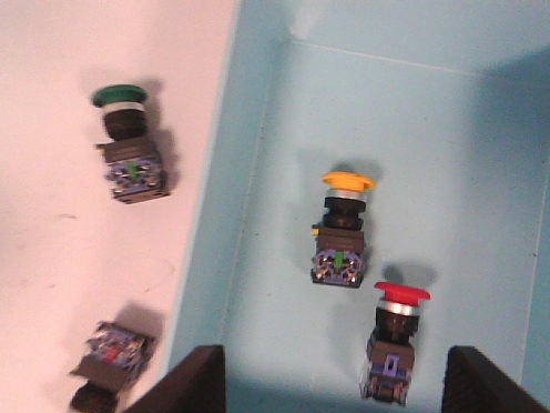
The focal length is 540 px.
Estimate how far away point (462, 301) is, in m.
0.396
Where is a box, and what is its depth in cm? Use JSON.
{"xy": [486, 111], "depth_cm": 41.0}
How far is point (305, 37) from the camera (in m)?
0.402
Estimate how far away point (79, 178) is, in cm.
40.5
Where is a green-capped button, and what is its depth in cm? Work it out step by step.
Position in the image: (113, 93)
Opposite edges: (92, 97), (144, 91)
Apparent size = √((144 - 92)² + (97 - 91)²) = 52 px
Physical size ≈ 3.5 cm
Depth = focal length × physical size / apparent size = 540 × 3.5 / 52 = 36.3 cm
